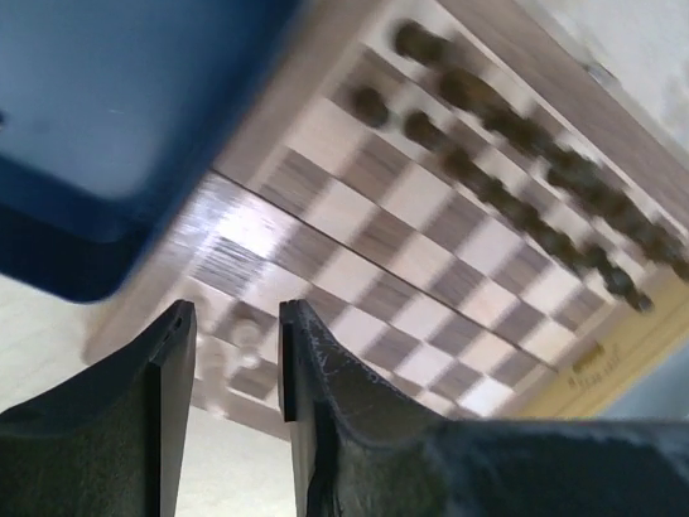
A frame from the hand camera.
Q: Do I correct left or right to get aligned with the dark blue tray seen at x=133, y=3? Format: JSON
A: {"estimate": "left"}
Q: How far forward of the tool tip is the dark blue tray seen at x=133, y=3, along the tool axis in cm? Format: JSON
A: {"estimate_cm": 15.6}
